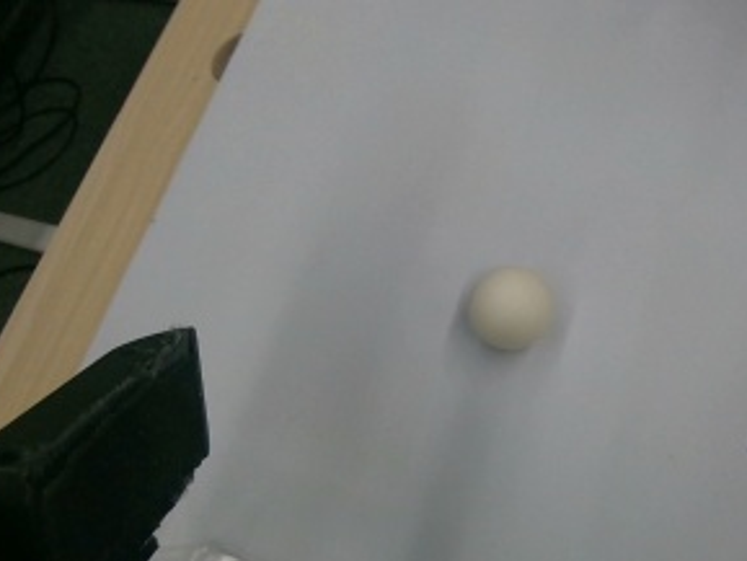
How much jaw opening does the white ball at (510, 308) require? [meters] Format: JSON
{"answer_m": 0.038}
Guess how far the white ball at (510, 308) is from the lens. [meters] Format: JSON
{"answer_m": 0.256}
